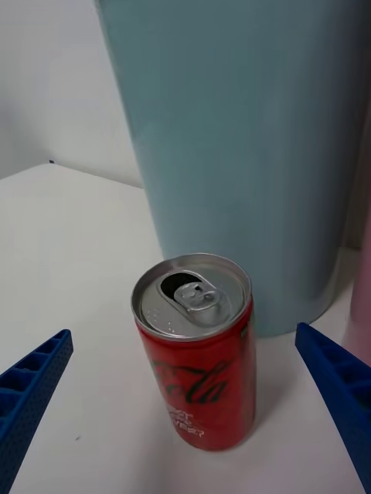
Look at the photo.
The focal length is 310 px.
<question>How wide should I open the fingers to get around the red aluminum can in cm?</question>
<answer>4.6 cm</answer>
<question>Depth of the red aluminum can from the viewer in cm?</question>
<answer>11.4 cm</answer>
